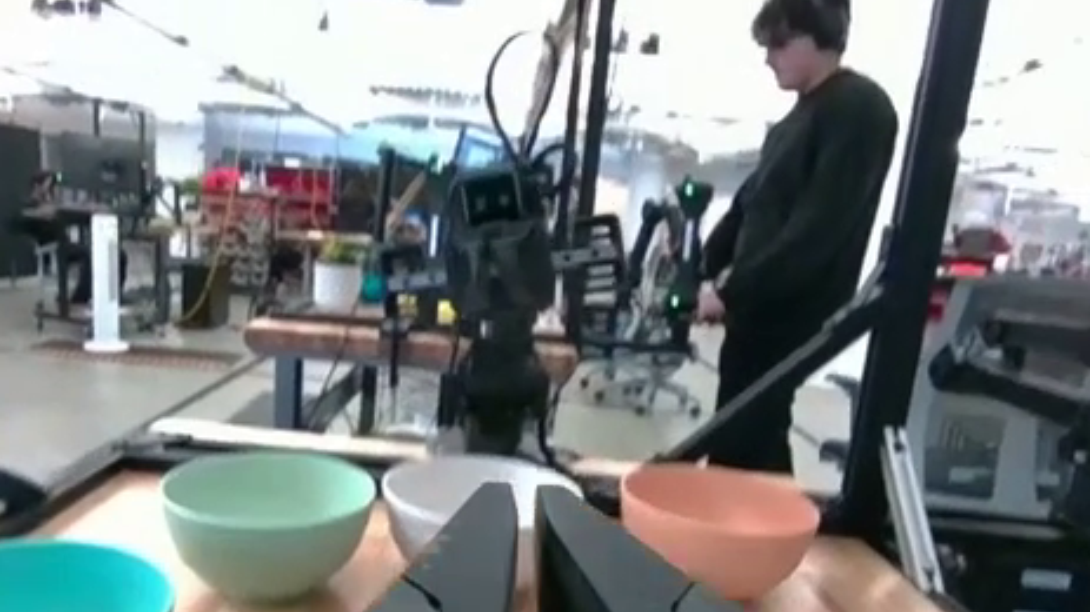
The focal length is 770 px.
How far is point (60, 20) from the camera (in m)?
4.891
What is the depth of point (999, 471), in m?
2.123
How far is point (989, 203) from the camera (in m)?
4.352
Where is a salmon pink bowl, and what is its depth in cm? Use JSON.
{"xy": [730, 504], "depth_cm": 64.7}
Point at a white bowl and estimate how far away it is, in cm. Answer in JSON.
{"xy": [431, 486], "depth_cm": 62.1}
